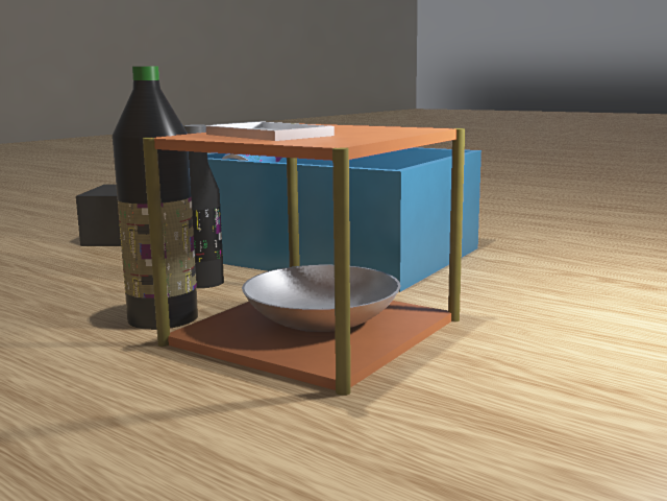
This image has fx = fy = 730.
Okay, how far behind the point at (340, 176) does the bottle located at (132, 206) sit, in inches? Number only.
8.1
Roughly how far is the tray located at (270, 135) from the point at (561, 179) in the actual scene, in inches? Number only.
59.8
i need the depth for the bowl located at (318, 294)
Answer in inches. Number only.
37.2
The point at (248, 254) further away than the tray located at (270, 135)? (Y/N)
Y
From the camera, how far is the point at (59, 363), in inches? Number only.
31.2
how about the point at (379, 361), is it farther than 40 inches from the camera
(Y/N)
N
